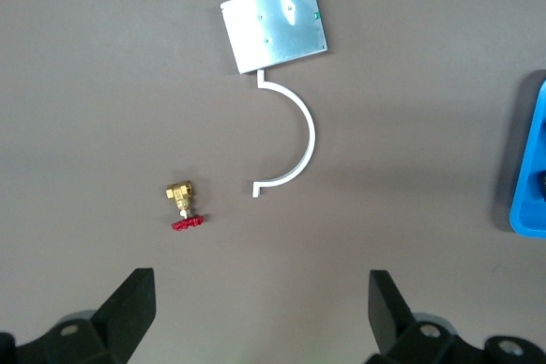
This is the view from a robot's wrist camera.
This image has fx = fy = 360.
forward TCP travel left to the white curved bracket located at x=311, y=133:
15.6in
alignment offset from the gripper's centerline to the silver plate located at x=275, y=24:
left by 0.1in / up by 8.2in
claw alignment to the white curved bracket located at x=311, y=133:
right by 2.0in / up by 2.2in
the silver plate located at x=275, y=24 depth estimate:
20.0in
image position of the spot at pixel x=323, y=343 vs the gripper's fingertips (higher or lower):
lower
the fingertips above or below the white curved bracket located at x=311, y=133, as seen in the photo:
below
